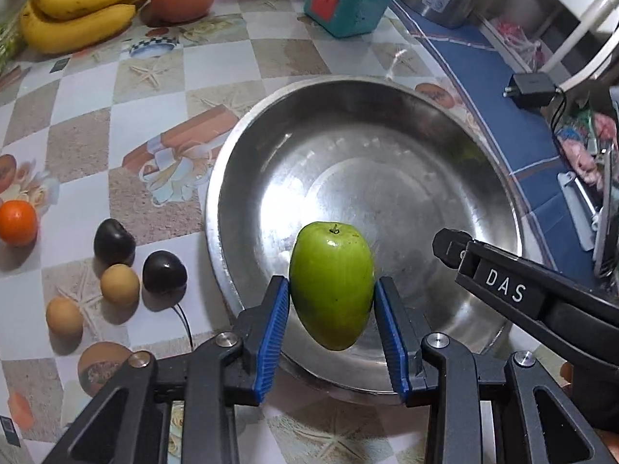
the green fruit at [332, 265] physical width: 3.2 cm.
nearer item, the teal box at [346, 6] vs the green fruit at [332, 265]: The green fruit.
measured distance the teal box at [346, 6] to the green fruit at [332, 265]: 26.9 cm.
